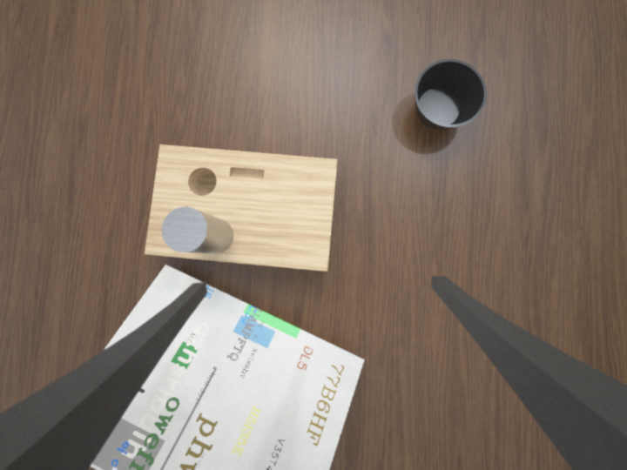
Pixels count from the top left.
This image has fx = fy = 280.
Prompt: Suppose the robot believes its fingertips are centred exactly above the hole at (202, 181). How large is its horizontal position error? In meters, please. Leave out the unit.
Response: 0.12

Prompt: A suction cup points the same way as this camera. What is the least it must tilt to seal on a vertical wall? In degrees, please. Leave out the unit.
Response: 85

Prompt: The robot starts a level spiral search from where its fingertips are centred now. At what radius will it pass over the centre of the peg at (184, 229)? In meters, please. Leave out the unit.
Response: 0.08

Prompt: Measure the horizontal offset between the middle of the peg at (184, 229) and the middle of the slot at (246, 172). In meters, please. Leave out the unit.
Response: 0.06

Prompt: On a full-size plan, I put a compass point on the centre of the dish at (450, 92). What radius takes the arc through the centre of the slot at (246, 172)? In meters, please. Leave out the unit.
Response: 0.17

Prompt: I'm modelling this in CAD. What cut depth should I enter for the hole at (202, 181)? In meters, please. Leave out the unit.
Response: 0.02

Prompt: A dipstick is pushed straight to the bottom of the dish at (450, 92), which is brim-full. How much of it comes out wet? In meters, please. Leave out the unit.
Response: 0.02

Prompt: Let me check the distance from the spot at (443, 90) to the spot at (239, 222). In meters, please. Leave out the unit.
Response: 0.21

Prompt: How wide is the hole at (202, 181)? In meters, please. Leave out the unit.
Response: 0.02

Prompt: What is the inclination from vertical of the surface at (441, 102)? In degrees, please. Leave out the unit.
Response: 90

